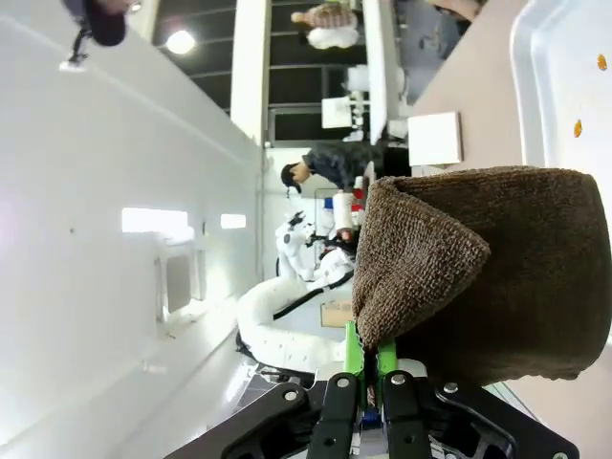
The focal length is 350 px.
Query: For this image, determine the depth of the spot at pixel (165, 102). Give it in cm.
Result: 283.8 centimetres
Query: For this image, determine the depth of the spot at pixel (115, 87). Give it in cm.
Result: 208.3 centimetres
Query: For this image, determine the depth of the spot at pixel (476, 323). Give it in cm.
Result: 12.1 centimetres
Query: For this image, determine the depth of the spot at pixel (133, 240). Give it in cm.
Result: 243.4 centimetres
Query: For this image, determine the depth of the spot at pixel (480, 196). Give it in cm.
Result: 11.5 centimetres
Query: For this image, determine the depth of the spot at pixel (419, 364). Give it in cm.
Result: 10.8 centimetres
